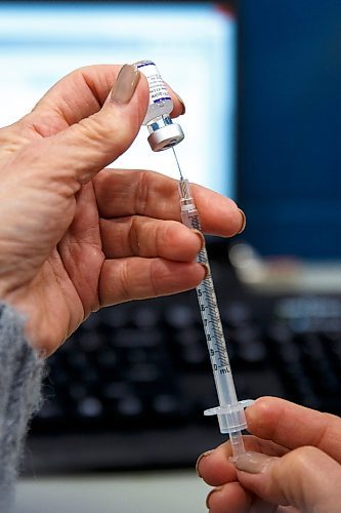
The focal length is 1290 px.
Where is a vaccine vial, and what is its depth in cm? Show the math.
Location: (159, 111)
Edges: (148, 61), (167, 148)
Span in pixels = sqrt((167 - 148)^2 + (148 - 61)^2) = 89 px
Actual span ≈ 3.2 cm
Distance = focal length * actual span / span in pixels = 1290 * 3.2 / 89 = 46.4 cm
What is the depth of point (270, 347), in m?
0.607
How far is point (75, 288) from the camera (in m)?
0.504
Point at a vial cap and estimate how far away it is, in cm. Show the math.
Location: (166, 137)
Edges: (150, 145), (181, 129)
Span in pixels = sqrt((181 - 150)^2 + (145 - 129)^2) = 35 px
Actual span ≈ 1.3 cm
Distance = focal length * actual span / span in pixels = 1290 * 1.3 / 35 = 47.9 cm
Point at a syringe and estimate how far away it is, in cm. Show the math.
Location: (215, 336)
Edges: (172, 148), (237, 456)
Span in pixels = sqrt((237 - 172)^2 + (456 - 148)^2) = 315 px
Actual span ≈ 11.9 cm
Distance = focal length * actual span / span in pixels = 1290 * 11.9 / 315 = 48.7 cm
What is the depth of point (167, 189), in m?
0.507
